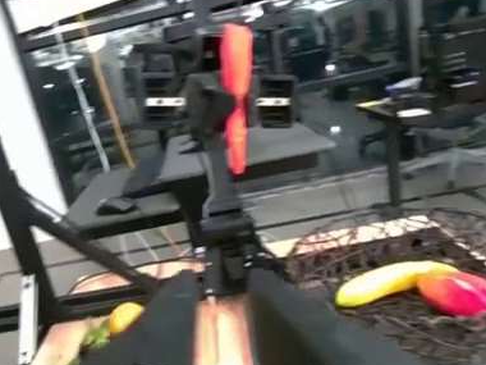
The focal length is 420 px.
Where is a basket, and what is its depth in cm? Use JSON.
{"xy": [453, 237], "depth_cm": 66.3}
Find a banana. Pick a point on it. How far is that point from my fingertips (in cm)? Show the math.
Where the fingertips would meet: at (229, 284), depth ≈ 10.9 cm
Banana: at (388, 279), depth ≈ 61.0 cm
Forward = object depth - fingertip depth = 61.0 - 10.9 = 50.1 cm
Right of the fingertips ≈ 28.3 cm
Down from the fingertips ≈ 8.0 cm
Straight-line distance = √(forward² + right² + down²) = √(50.1² + 28.3² + 8.0²) = 58.1 cm
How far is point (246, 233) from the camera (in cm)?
70.2
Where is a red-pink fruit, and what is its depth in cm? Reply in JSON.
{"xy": [458, 291], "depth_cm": 52.2}
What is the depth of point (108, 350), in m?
0.07
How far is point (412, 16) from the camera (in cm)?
334.9
